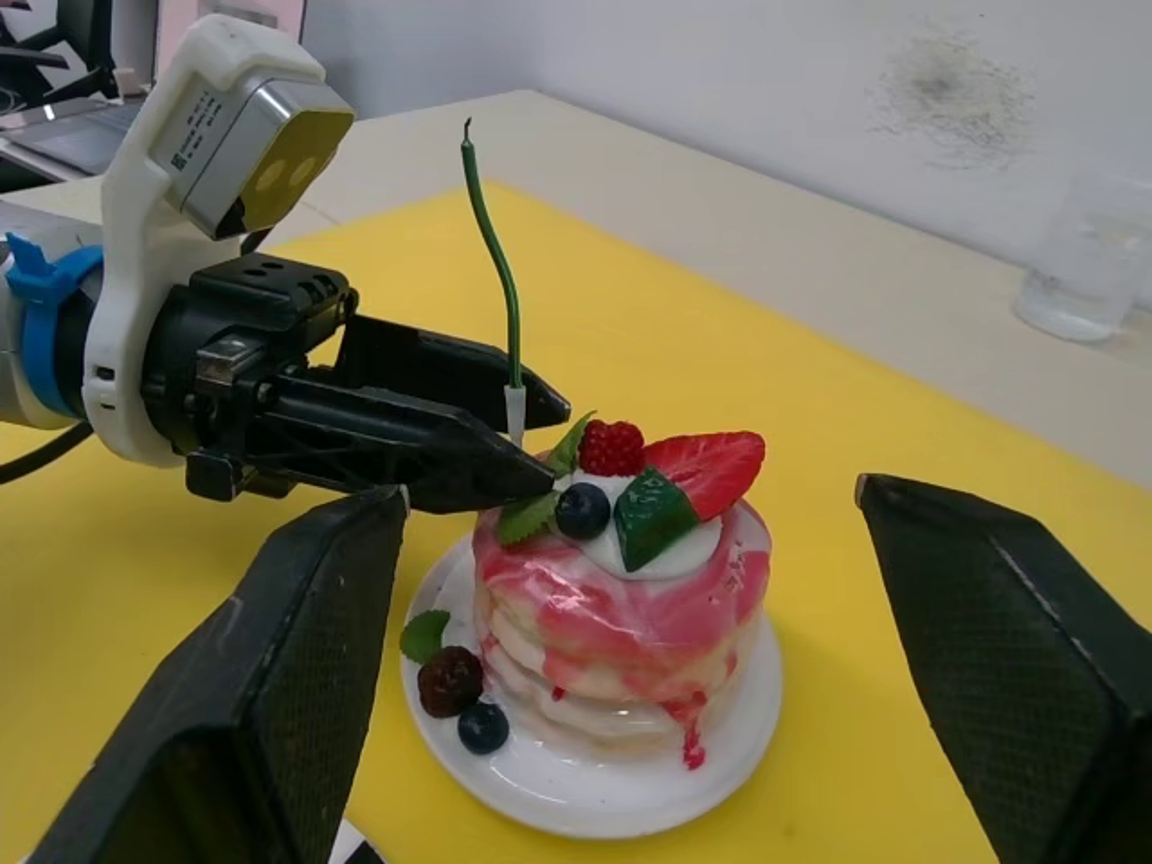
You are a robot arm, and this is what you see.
<question>On screen, must the strawberry at pixel <713, 468> move down or up to reach the plate at pixel <569, 792>?</question>
<answer>Down</answer>
<question>Considering only the vertical axis of the image, is the cake down or up from the plate at pixel <569, 792>?</question>
<answer>Up</answer>
<question>Is a gripper opening of 0.034 m too small to fit around the cake? Write 1 for yes and 0 for no.</question>
<answer>1</answer>
